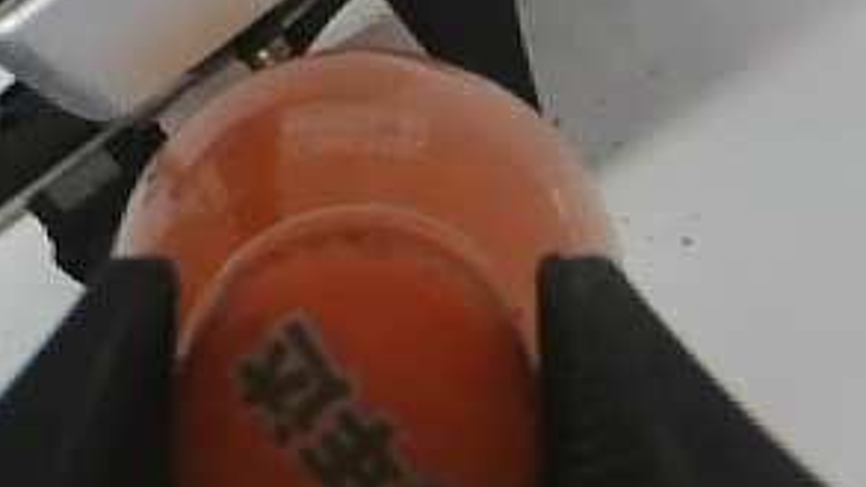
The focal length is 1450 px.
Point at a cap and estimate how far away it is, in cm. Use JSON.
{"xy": [362, 476], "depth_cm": 10.4}
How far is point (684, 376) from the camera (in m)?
0.096
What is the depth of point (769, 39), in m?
0.340
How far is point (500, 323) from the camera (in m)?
0.107
